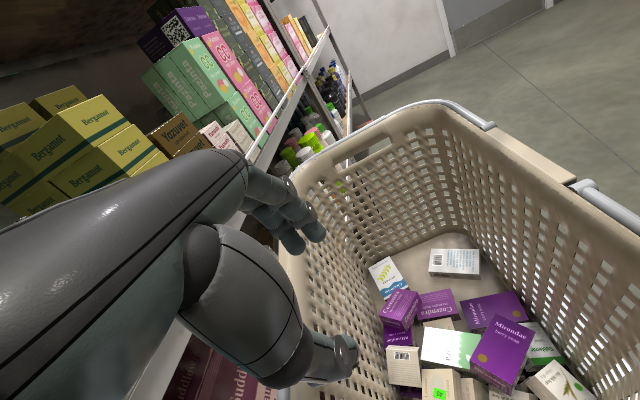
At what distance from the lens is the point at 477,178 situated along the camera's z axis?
47.3cm

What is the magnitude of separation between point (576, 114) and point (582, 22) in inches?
49.40

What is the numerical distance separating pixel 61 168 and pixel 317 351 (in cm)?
34.3

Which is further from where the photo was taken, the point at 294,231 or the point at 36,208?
the point at 36,208

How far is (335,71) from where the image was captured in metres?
2.098

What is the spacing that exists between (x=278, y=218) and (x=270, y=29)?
0.924m

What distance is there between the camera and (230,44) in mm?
624

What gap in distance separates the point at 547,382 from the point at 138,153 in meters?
0.603

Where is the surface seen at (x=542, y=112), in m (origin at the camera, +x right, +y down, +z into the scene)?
(1.231, -0.484, 1.540)

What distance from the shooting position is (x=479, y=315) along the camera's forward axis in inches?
20.16

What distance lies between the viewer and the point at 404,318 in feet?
1.752

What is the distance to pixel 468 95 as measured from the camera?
6.860 feet

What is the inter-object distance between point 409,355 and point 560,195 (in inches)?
13.64

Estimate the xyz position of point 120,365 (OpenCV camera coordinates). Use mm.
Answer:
(-40, 33, 56)

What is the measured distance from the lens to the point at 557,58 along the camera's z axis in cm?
185.9

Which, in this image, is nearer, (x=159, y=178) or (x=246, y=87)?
(x=159, y=178)

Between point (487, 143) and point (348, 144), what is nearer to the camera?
point (487, 143)

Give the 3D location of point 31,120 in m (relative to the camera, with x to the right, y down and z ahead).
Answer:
(-0.334, -0.092, 0.322)

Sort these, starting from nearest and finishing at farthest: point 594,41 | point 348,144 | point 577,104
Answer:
point 348,144
point 577,104
point 594,41

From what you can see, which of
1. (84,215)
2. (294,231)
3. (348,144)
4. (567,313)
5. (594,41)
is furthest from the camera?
(594,41)

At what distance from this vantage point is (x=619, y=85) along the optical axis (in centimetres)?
140.1

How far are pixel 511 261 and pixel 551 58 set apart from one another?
7.122 feet

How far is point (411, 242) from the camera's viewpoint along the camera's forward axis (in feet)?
2.352
